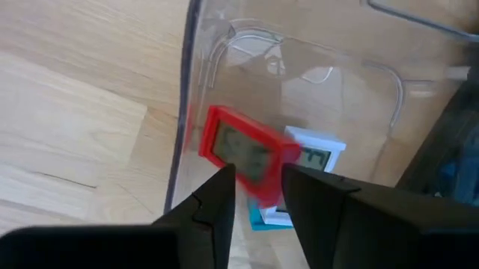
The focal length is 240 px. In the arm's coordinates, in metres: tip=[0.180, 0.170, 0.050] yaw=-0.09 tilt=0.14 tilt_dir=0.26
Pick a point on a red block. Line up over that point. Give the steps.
Red block: pixel (247, 149)
Going straight down, the gripper lands at: (252, 153)
Gap right in the picture ≈ -0.002 m
Gap up in the picture ≈ 0.001 m
Picture right, in the arm's axes = (cos(yaw), sin(yaw)) = (cos(-0.09), sin(-0.09)) = (0.996, -0.090)
Picture up, in the arm's axes = (-sin(yaw), cos(yaw)) = (0.090, 0.996)
Move = gap right × picture right + gap up × picture up = -0.002 × (0.996, -0.090) + 0.001 × (0.090, 0.996) = (-0.002, 0.001) m
Goal = tip + move = (0.180, 0.170) + (-0.002, 0.001) = (0.178, 0.171) m
Distance to move = √((-0.002)² + 0.001²) = 0.002 m
Lined up to begin with (within 0.02 m)? 0.002 < 0.02, so yes
